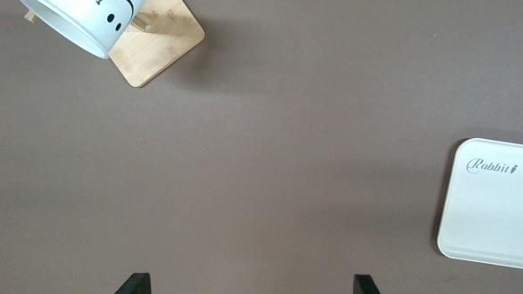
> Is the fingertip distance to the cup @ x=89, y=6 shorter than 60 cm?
yep
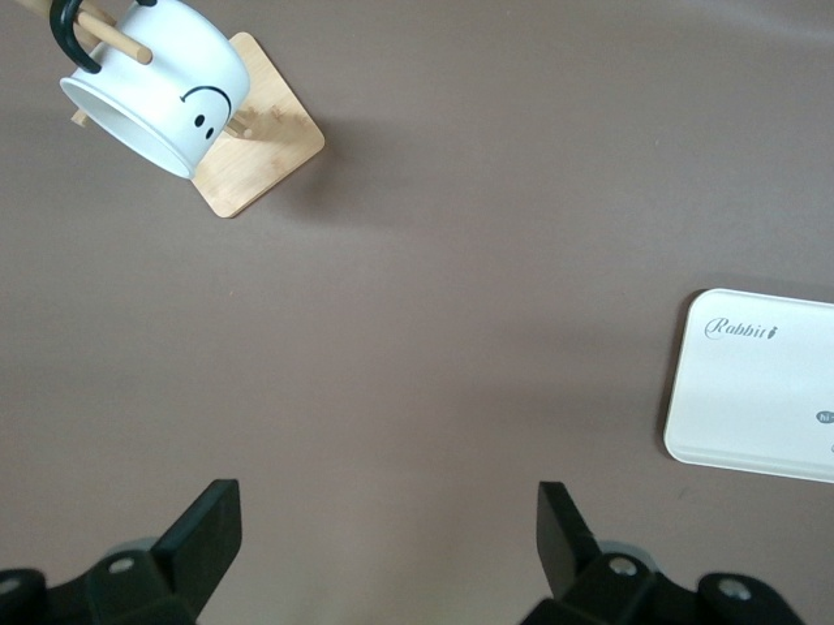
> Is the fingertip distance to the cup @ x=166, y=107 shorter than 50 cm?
yep
